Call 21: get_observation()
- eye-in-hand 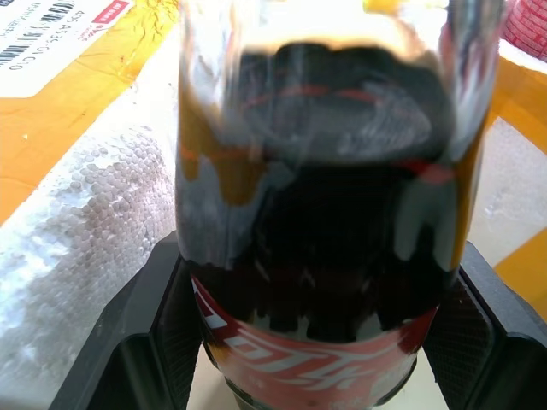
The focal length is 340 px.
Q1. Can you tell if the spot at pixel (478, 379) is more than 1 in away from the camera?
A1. yes

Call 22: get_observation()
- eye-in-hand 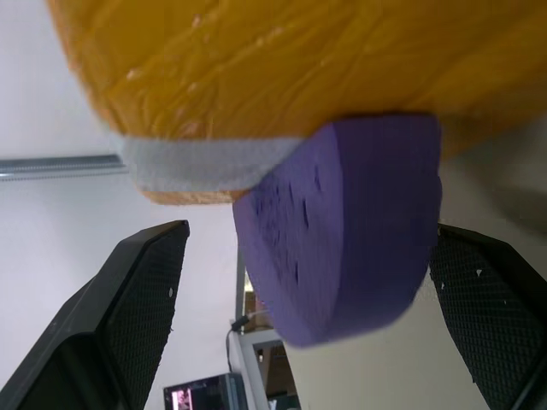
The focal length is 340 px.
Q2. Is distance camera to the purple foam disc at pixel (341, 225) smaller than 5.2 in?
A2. yes

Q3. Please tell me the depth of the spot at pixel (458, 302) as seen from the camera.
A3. It's about 3.2 in away.

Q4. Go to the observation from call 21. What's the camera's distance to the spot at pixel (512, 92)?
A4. Somewhere near 5.0 in.

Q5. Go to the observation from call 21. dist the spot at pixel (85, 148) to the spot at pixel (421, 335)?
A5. Straight line: 3.8 in.

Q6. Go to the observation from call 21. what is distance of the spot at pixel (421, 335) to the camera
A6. About 2.6 in from the camera.

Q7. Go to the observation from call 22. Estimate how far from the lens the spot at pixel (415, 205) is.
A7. Its depth is about 2.5 in.

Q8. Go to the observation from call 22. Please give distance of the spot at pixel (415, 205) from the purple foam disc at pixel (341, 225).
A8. About 0.6 in.

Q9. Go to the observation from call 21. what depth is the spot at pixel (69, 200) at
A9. That's 3.4 in.

